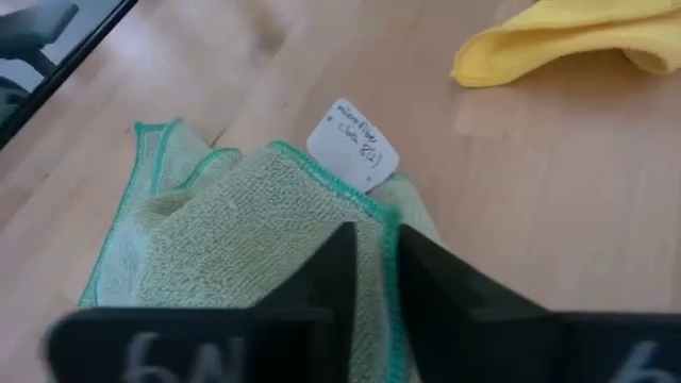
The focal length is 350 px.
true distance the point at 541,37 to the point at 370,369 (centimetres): 17.7
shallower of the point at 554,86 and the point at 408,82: point at 554,86
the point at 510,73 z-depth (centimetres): 18.1
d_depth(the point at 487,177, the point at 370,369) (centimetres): 5.7
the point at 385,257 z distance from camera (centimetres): 11.2
